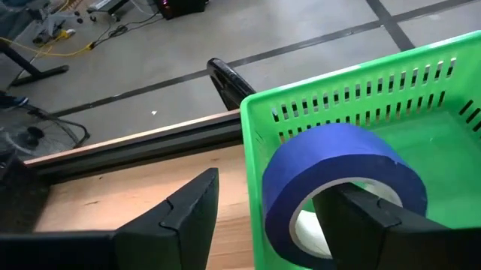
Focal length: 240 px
(1) L/R offset to the blue tape roll from the tips?
Solution: Right by 20mm.
